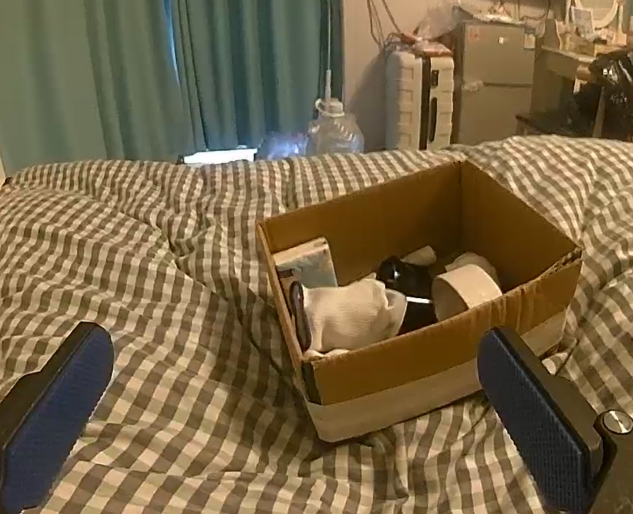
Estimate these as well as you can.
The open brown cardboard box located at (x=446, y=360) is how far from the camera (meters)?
0.28 m

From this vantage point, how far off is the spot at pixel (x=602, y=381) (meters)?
0.27 m

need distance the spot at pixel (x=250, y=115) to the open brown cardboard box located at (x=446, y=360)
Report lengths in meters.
2.30 m

